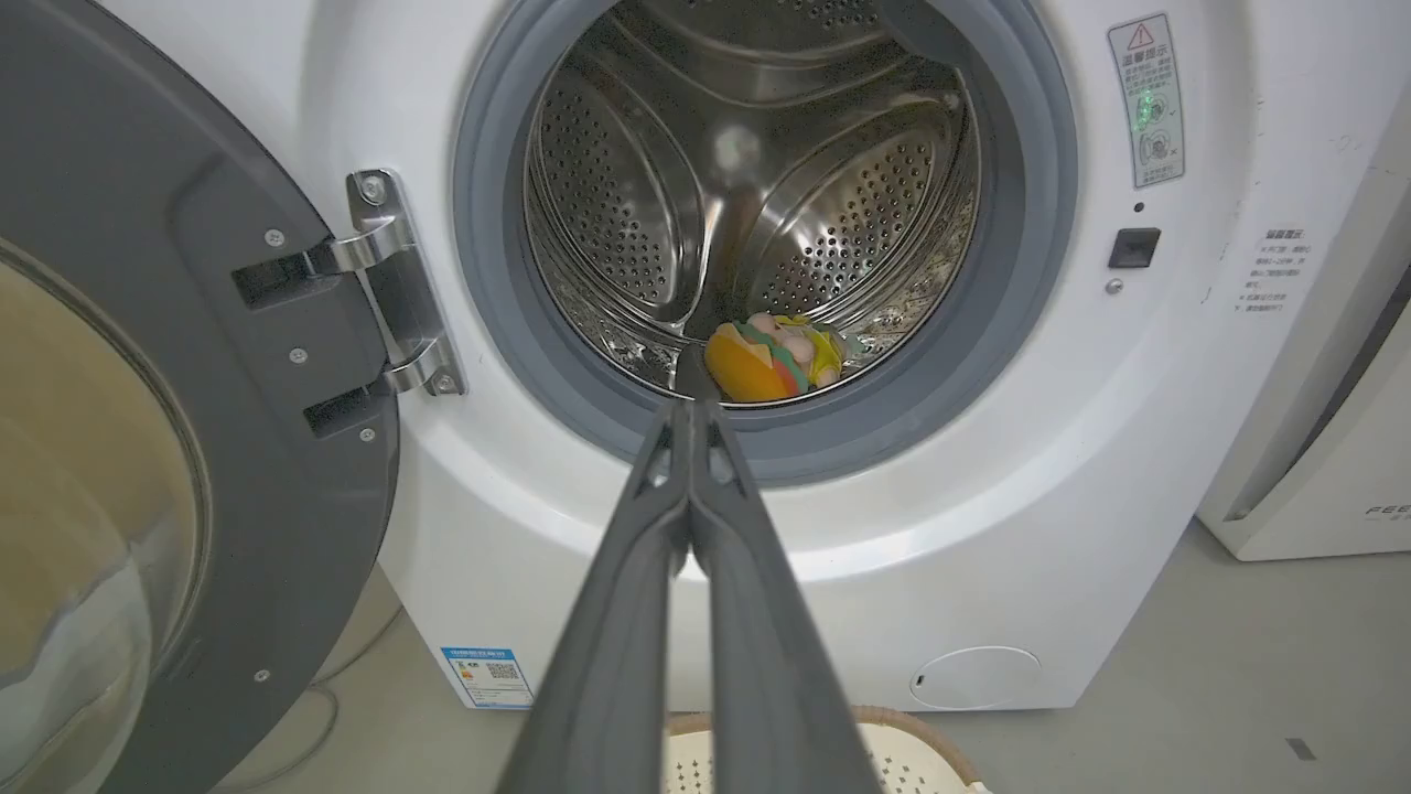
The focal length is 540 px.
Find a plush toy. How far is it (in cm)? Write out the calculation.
Position in the image: (776, 356)
Edges: (704, 357), (843, 357)
Span in pixels = 843 - 704 = 139 px
Physical span ≈ 16.2 cm
Depth = focal length × physical span / span in pixels = 540 × 16.2 / 139 = 62.9 cm
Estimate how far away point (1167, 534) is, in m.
0.37
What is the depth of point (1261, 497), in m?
0.61
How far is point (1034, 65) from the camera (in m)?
0.24
